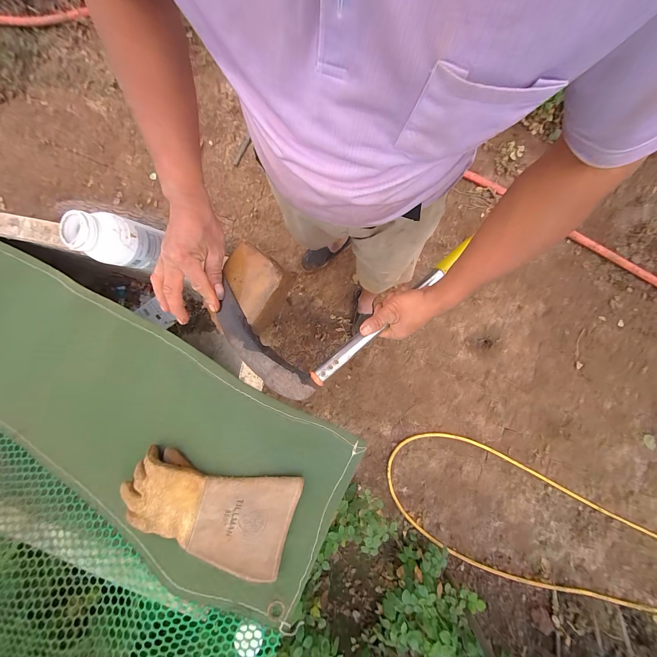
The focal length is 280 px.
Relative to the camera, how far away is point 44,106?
1.348m

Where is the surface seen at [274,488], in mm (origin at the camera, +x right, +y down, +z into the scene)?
(-89, 261, 455)

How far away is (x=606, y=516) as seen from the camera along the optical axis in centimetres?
107.2

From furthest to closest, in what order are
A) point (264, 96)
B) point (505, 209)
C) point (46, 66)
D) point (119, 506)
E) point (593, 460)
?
point (46, 66) → point (593, 460) → point (119, 506) → point (505, 209) → point (264, 96)

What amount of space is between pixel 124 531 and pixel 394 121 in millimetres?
731

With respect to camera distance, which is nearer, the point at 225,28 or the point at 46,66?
the point at 225,28

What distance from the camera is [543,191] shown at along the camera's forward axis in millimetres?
294

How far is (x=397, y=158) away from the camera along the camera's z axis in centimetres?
27.8

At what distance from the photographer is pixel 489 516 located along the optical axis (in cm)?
113.8

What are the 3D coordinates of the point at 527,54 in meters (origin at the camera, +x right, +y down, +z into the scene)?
(0.125, -0.172, 0.175)

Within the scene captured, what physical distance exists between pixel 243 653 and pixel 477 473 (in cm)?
94.9

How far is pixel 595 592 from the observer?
1032 mm

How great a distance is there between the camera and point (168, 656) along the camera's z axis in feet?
1.473

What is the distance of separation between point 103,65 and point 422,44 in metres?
1.904

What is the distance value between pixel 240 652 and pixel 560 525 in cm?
121.4

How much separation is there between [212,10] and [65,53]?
6.326 ft

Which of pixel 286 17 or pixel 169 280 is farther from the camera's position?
pixel 169 280

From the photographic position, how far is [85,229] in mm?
339

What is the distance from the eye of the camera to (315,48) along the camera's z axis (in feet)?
0.658

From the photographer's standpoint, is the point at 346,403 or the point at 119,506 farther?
the point at 346,403

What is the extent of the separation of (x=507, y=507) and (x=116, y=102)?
248.9 cm

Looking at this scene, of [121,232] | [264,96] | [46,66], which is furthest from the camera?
[46,66]

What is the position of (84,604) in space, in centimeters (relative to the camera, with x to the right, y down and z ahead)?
(-42.1, 47.7, 48.0)
